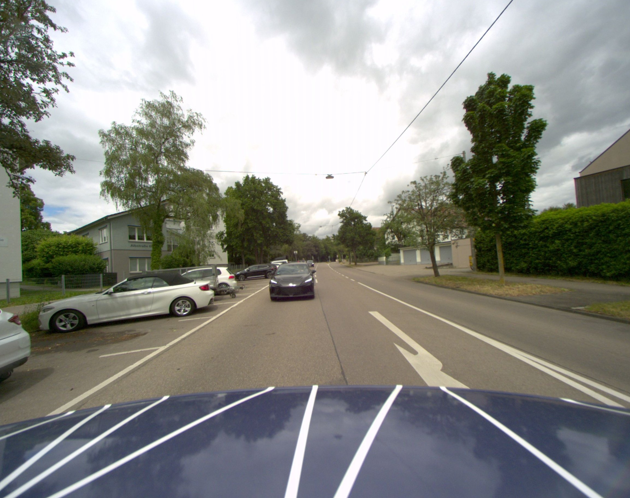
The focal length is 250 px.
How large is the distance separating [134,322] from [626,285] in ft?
54.7

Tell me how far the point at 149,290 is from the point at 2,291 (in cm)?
1540

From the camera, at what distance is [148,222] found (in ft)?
69.8

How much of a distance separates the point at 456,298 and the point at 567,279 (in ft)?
19.8

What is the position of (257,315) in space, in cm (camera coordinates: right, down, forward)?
(-183, 214, 787)

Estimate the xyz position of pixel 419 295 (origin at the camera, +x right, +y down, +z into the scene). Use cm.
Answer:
(452, 201, 1060)

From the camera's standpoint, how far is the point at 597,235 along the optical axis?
9.77 metres

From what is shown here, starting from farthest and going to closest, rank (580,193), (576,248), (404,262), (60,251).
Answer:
(404,262) > (60,251) > (580,193) > (576,248)

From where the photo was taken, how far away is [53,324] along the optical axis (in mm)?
6293

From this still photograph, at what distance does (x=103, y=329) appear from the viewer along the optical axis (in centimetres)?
720

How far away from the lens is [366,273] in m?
25.5

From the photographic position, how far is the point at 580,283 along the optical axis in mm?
10231

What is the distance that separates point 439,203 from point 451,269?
1275cm

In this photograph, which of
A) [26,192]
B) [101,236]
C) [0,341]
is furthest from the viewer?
[101,236]

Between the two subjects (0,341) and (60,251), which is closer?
(0,341)

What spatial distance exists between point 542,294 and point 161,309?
40.8ft

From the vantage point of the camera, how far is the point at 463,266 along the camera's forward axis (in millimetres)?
26518

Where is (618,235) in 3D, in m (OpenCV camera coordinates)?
(11.12, -0.49, 9.06)

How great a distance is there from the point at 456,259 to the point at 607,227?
60.0 ft

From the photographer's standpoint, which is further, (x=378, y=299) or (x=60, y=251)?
(x=60, y=251)

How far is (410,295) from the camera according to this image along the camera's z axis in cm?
1077

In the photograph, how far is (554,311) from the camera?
6489 mm
